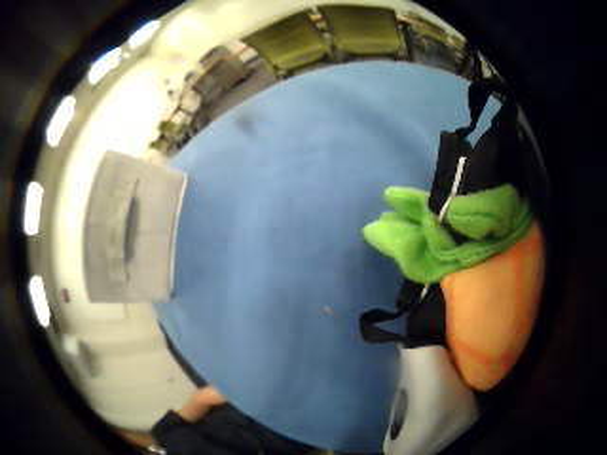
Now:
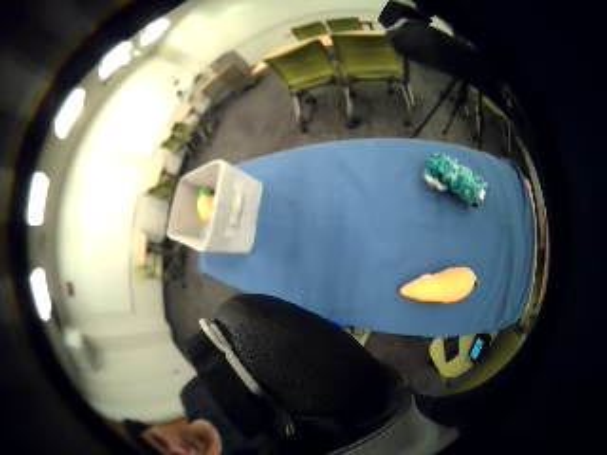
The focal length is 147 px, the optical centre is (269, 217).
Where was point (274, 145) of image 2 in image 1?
hidden
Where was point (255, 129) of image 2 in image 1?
hidden
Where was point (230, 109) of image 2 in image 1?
[220, 105]
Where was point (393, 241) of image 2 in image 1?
out of view
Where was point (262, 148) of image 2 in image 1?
hidden
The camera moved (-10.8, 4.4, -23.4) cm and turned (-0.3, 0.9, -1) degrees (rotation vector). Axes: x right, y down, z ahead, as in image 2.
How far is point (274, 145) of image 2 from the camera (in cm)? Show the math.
Match in image 1: hidden, so can't triangulate
Depth ≈ 143.9 cm
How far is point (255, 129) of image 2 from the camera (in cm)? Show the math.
Match in image 1: hidden, so can't triangulate
Depth ≈ 167.6 cm
